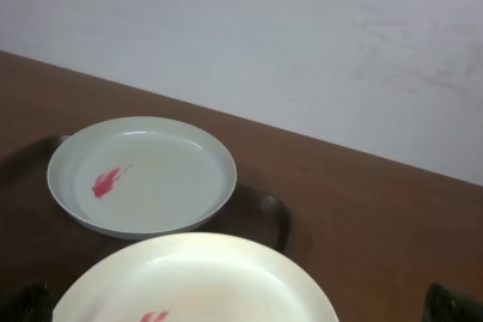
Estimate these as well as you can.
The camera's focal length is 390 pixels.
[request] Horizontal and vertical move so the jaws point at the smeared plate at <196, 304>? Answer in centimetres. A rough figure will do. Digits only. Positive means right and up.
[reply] -3, -15
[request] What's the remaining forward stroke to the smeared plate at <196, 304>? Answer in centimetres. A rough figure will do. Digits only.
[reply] 15
